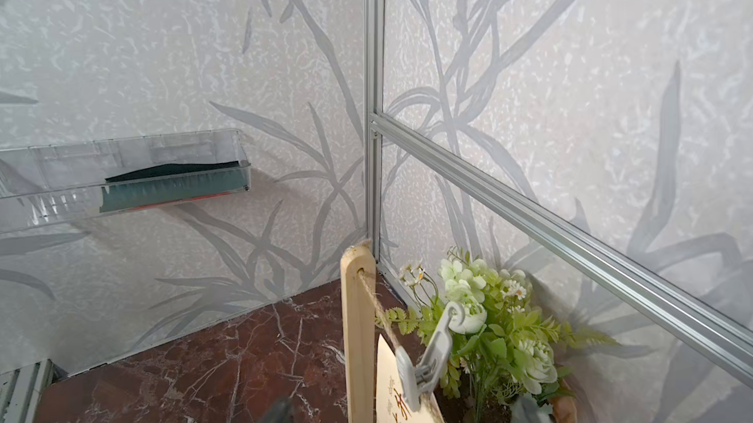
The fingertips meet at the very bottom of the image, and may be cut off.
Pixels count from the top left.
**Question:** Is the grey peg seen at [426, 361] further left than the gripper is? (Y/N)
**Answer:** N

**Question:** From the fingertips, how far forward (along the gripper axis) is the grey peg seen at [426, 361]?
**Answer:** 95mm

